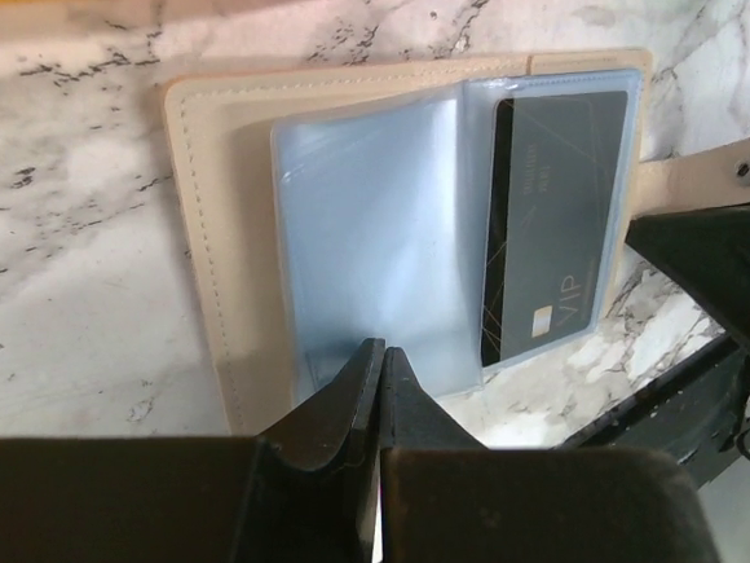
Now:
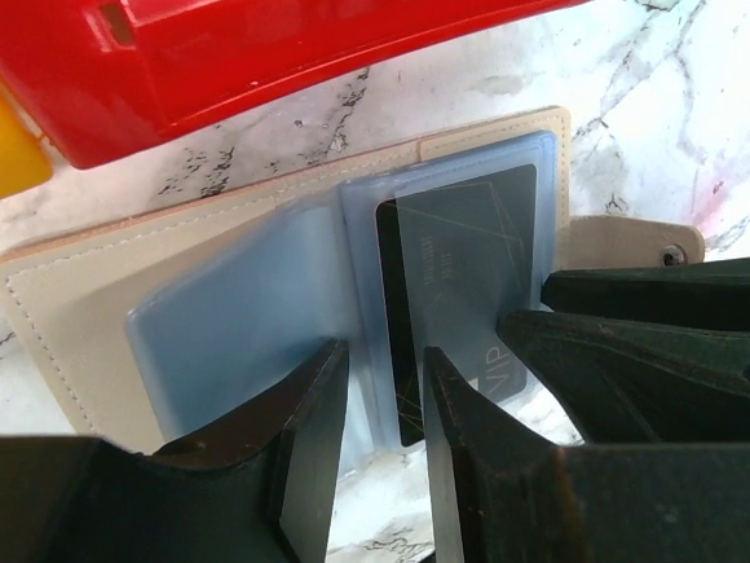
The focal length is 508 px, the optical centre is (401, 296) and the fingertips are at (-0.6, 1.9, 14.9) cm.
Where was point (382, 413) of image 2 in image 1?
[467, 325]
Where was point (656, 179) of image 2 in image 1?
[709, 138]
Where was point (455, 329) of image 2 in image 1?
[542, 247]
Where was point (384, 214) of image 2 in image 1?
[503, 112]
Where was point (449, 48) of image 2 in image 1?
out of view
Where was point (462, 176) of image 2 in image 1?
[569, 89]
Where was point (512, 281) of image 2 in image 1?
[594, 208]
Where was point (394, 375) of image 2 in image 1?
[485, 284]
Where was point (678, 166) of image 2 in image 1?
[727, 129]
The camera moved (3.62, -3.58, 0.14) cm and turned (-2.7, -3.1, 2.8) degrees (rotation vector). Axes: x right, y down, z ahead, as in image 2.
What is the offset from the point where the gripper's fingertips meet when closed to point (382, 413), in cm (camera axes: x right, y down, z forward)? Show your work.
In image 1: (467, 325)
Lens distortion: small
With the camera's turn undone = (467, 325) rotated by (2.7, 3.1, -2.8) degrees = (496, 297)
Disparity in y = 297 - 413 = -116 px
Pixels from centre = 297 - 296 = 1 px
Depth = (focal length * move down - pixels from centre * move ahead) / disparity = (508 * (-3.58) - 1 * 0.14) / (-116) = (-1818.64 - 0.14) / (-116) = -1818.78 / (-116) = 15.7 cm
Right of the camera = (x - centre x) * depth / focal length = (382 - 401) * 15.7 / 508 = -0.6 cm
Down from the camera = (y - centre y) * depth / focal length = (413 - 296) * 15.7 / 508 = 3.6 cm
Offset = (right, down, depth) - fingertips = (-0.6, 3.6, 15.7) - (-0.6, 1.9, 14.9) = (0.0, 1.7, 0.8) cm
Between the fingers? maybe
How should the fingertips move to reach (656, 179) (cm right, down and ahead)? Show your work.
In image 1: (709, 138)
Lens distortion: small
With the camera's turn undone = (709, 138) rotated by (2.7, 3.1, -2.8) degrees = (744, 89)
Disparity in y = 89 - 179 = -90 px
Pixels from centre = 89 - 296 = -207 px
Depth = (focal length * move down - pixels from centre * move ahead) / disparity = (508 * (-3.58) - (-207) * 0.14) / (-90) = (-1818.64 - (-28.98)) / (-90) = -1789.66 / (-90) = 19.9 cm
Right of the camera = (x - centre x) * depth / focal length = (656 - 401) * 19.9 / 508 = 10.0 cm
Down from the camera = (y - centre y) * depth / focal length = (179 - 296) * 19.9 / 508 = -4.6 cm
Offset = (right, down, depth) - fingertips = (10.0, -4.6, 19.9) - (-0.6, 1.9, 14.9) = (10.6, -6.5, 5.0) cm
Between the fingers? no
